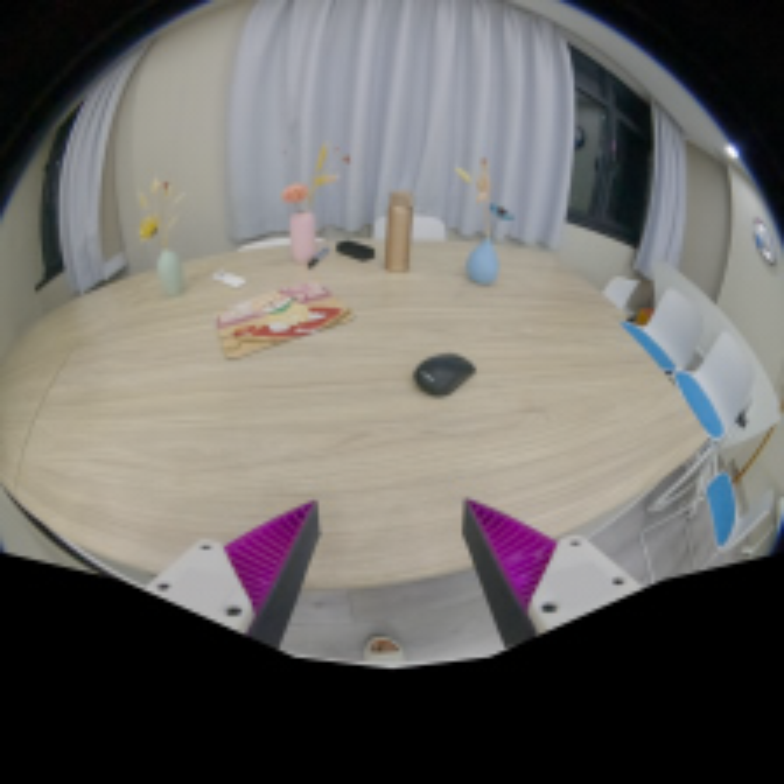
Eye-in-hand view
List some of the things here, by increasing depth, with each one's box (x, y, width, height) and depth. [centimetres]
1. white small object: [147, 539, 109, 95], 6.8 cm
2. white small object: [528, 536, 112, 98], 6.9 cm
3. black computer mouse: [413, 354, 63, 42], 43.3 cm
4. colorful placemat: [217, 284, 137, 76], 56.2 cm
5. green vase: [158, 248, 28, 50], 57.5 cm
6. brown cylindrical bottle: [385, 192, 28, 81], 64.0 cm
7. white small object: [214, 270, 31, 17], 68.8 cm
8. blue vase: [466, 238, 34, 49], 69.1 cm
9. pink vase: [290, 214, 25, 48], 69.3 cm
10. white chair: [602, 276, 38, 42], 119.7 cm
11. white chair: [374, 214, 74, 28], 130.0 cm

